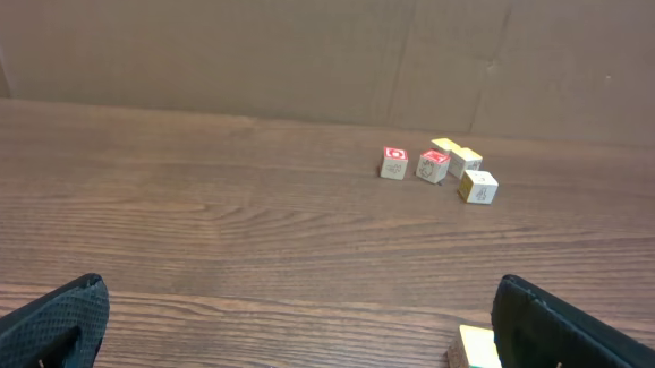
What's the approach distance from the fingertips to the pale block seen at x=396, y=159?
A. 35.1 cm
B. 19.1 cm
A. 35.1 cm

Can you see if the pale block seen at x=396, y=159 is left of the fingertips?
A. Yes
B. No
B. No

